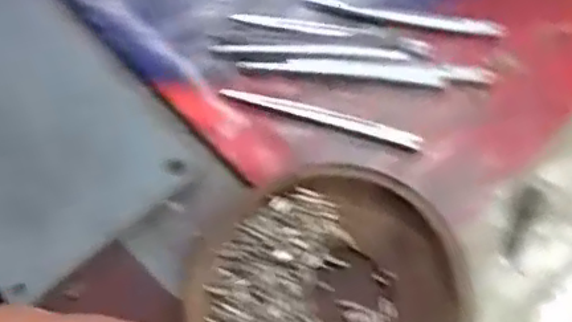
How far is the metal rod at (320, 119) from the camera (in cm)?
34.7
